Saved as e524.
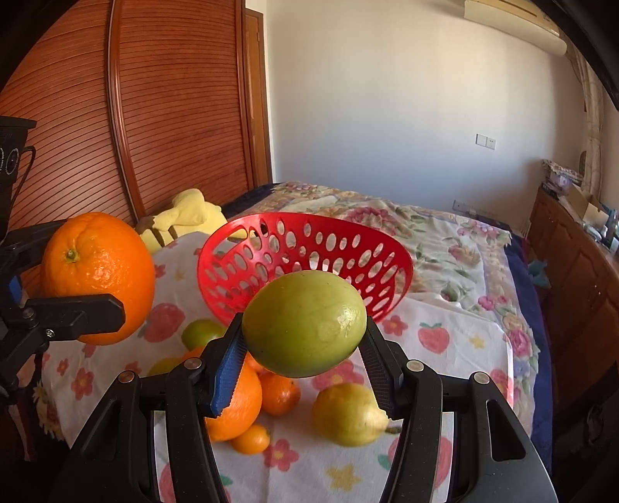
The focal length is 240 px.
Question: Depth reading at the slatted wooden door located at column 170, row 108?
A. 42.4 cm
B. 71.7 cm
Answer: B. 71.7 cm

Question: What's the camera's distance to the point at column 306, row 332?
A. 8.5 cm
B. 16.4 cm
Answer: A. 8.5 cm

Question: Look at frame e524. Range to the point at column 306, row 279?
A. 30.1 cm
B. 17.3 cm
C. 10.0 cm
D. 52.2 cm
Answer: C. 10.0 cm

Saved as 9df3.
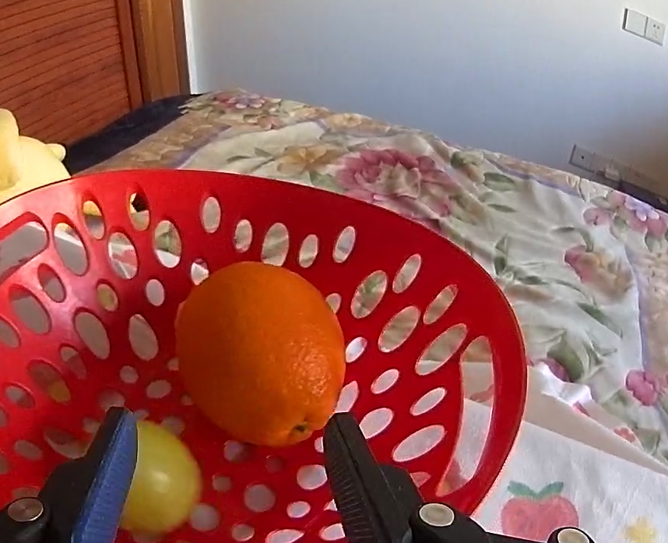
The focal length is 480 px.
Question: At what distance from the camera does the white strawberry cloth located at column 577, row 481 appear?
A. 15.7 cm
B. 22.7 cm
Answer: B. 22.7 cm

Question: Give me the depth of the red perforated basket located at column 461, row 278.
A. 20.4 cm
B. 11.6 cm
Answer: A. 20.4 cm

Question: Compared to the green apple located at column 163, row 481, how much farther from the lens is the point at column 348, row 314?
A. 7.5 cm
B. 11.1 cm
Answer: A. 7.5 cm

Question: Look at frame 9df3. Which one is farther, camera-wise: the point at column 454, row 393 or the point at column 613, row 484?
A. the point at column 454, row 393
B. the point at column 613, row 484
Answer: B. the point at column 613, row 484

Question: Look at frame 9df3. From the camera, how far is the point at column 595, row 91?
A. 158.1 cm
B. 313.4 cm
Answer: A. 158.1 cm

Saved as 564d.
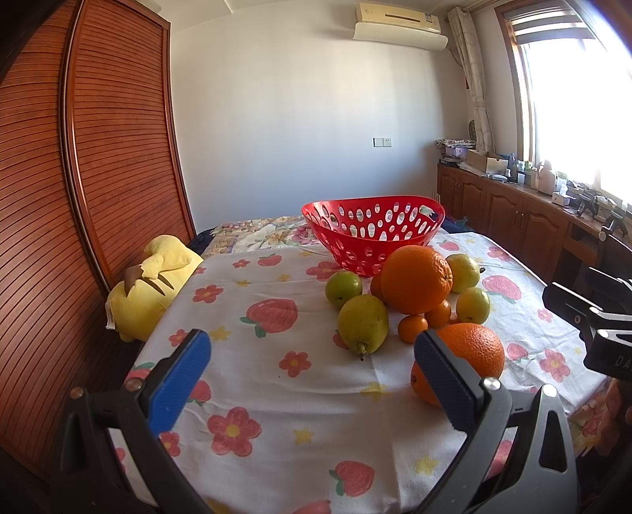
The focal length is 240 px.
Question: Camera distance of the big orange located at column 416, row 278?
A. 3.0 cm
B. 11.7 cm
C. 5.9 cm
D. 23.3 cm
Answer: D. 23.3 cm

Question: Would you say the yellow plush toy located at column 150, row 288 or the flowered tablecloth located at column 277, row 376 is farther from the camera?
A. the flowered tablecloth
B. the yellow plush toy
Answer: B. the yellow plush toy

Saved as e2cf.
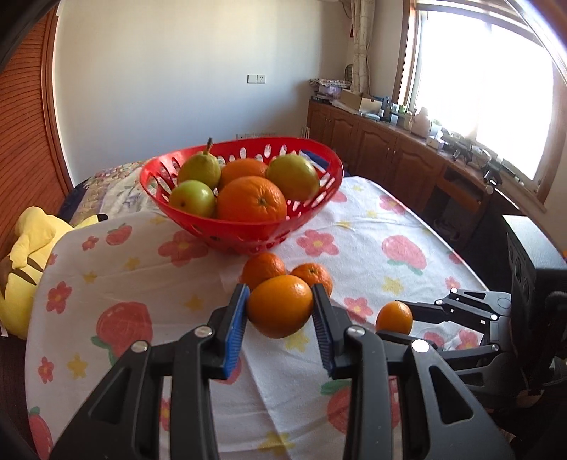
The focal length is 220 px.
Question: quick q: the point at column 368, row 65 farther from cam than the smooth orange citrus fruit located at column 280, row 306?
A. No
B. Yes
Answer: B. Yes

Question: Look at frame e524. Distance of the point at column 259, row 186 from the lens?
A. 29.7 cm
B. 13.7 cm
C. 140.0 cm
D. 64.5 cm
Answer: C. 140.0 cm

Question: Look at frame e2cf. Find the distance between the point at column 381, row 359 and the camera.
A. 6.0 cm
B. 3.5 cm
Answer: A. 6.0 cm

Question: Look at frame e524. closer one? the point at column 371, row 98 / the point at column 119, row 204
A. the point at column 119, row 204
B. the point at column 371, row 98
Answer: A. the point at column 119, row 204

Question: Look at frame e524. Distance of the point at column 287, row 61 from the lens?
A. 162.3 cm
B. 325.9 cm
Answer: A. 162.3 cm

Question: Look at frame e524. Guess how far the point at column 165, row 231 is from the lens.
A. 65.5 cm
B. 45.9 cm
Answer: A. 65.5 cm

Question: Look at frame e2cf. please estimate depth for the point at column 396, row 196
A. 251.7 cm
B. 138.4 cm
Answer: B. 138.4 cm

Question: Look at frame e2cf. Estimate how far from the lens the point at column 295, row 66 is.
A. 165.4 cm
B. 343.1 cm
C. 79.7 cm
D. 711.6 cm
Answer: A. 165.4 cm

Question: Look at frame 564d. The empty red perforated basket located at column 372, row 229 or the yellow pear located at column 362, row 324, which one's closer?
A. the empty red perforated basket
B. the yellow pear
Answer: B. the yellow pear

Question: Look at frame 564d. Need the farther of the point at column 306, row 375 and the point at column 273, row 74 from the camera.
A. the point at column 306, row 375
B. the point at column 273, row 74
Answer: B. the point at column 273, row 74

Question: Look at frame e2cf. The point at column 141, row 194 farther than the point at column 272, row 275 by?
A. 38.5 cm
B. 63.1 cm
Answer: B. 63.1 cm

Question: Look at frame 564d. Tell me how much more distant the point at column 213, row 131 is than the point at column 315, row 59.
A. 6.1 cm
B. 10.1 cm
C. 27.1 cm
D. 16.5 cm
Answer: C. 27.1 cm

